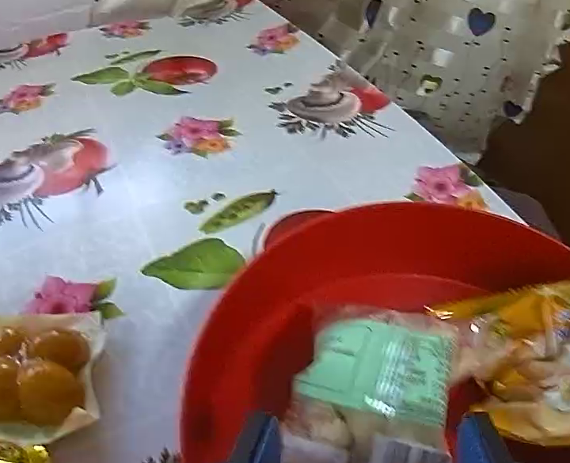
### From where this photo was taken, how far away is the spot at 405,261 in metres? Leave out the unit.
0.235

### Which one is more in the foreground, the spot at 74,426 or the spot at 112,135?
spot at 74,426

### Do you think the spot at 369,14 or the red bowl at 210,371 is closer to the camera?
red bowl at 210,371

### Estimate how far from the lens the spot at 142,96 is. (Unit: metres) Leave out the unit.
0.375

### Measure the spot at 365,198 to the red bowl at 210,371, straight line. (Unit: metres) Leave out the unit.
0.177

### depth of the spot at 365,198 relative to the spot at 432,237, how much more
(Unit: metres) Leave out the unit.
0.078

